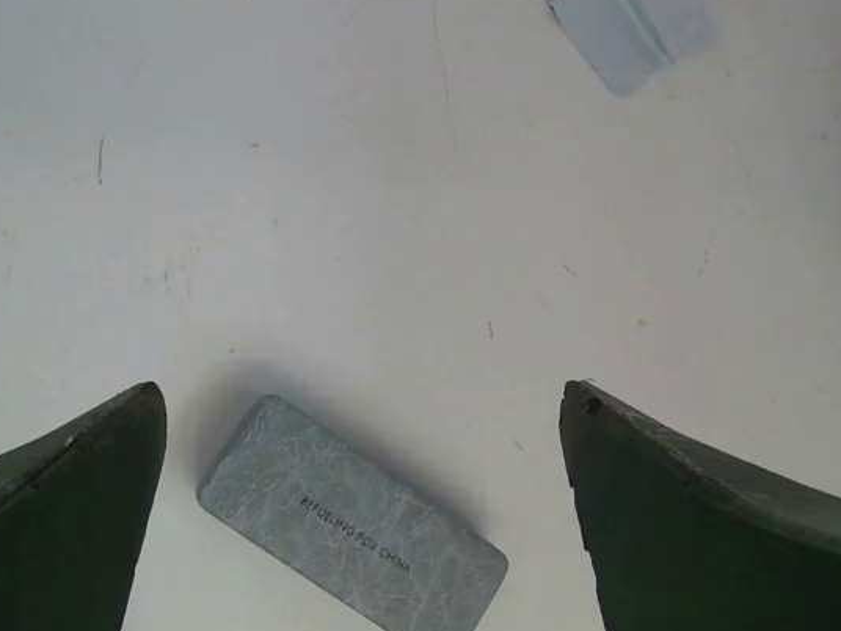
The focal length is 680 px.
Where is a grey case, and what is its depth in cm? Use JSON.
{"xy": [353, 526], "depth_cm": 34.1}
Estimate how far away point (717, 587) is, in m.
0.08
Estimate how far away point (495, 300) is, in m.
0.41
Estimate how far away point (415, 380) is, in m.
0.39
